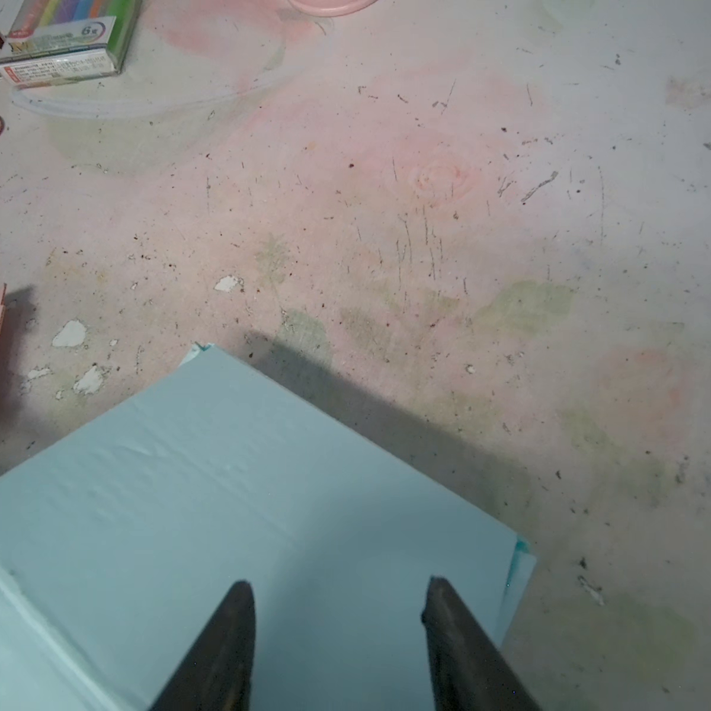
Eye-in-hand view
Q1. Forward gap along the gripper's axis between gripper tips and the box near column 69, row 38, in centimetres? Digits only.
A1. 34

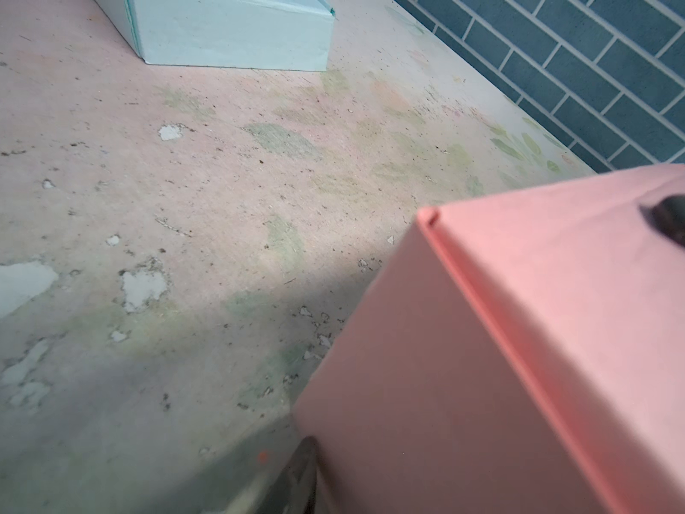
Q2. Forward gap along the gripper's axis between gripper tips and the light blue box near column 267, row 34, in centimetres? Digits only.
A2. 21

